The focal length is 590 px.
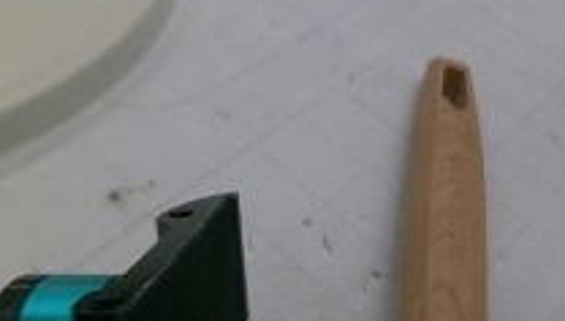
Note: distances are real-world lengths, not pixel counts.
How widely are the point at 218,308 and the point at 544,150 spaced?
14.0cm

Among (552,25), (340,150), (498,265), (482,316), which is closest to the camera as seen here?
(482,316)

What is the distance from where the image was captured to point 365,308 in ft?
0.499

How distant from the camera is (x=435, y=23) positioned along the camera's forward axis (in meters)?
0.231

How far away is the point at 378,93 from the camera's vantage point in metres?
0.203

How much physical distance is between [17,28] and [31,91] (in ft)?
0.093

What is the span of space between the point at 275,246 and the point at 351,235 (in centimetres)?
2.1

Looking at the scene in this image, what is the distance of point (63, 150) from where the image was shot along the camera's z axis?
0.184 m

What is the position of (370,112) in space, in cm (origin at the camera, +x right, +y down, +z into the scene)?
(3.0, -1.6, 19.8)

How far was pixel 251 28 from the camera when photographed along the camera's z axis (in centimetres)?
22.2

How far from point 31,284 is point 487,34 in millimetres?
195

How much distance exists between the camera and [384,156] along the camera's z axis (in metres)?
0.186

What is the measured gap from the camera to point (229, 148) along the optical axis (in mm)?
186

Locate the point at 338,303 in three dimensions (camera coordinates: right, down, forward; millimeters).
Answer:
(15, 37, 153)

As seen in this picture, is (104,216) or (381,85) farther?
(381,85)

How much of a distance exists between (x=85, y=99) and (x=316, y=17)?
3.41 inches

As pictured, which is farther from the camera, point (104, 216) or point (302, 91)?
point (302, 91)

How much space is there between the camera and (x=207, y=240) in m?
0.092

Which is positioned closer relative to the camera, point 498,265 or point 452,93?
point 498,265

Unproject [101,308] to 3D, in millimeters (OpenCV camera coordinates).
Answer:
(-20, 17, 71)

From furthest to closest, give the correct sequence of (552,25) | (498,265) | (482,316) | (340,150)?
(552,25) > (340,150) > (498,265) > (482,316)

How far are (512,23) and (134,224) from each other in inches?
6.52

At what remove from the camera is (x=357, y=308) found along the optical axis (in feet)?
0.499
